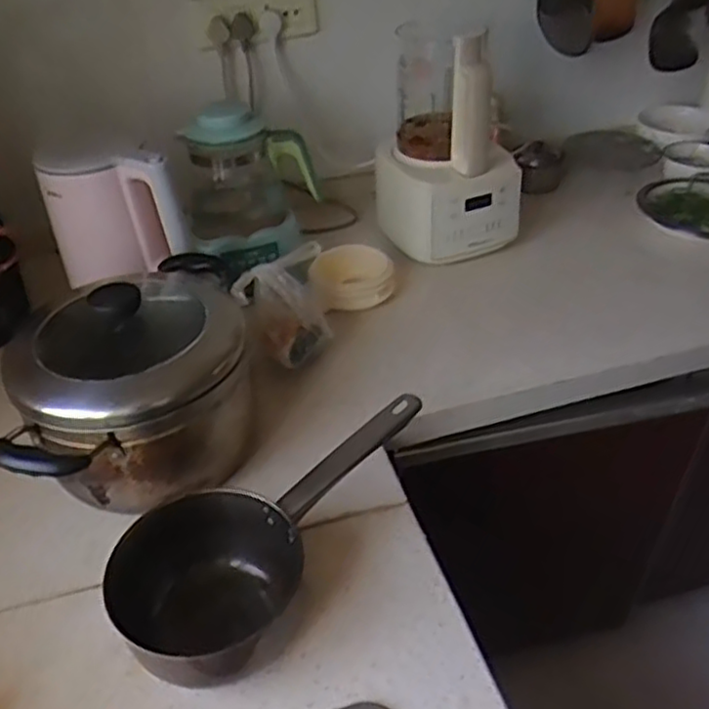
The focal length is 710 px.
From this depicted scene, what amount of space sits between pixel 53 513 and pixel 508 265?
2.342 ft

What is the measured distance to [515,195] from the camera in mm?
1030

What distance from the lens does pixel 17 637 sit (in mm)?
642

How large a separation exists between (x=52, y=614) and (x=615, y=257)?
88.7 centimetres

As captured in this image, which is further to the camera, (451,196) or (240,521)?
(451,196)

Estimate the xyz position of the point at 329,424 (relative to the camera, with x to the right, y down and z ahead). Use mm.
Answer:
(-30, 83, 847)

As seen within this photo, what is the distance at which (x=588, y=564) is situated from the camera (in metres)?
1.292

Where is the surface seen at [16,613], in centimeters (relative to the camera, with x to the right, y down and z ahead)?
(-31.5, 24.1, 65.9)

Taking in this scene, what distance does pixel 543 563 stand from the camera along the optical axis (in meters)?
1.298

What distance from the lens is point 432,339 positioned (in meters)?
0.928

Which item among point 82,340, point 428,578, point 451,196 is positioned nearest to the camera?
point 428,578

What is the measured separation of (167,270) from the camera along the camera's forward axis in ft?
2.761

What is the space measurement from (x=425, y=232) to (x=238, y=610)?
594 mm

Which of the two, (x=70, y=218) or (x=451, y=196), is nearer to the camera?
(x=70, y=218)

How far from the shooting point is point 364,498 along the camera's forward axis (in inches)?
29.10

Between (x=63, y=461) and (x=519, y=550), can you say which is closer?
(x=63, y=461)

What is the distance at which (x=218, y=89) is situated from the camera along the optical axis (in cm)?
109.3

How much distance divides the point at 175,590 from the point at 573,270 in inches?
29.27

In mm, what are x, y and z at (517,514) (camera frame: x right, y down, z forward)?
(289, 284, 1262)

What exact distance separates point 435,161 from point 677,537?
0.800 meters

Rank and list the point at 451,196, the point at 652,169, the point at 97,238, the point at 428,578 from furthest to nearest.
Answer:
the point at 652,169 → the point at 451,196 → the point at 97,238 → the point at 428,578

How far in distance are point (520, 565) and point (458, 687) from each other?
0.763m

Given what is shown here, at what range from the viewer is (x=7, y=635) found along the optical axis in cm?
64.5
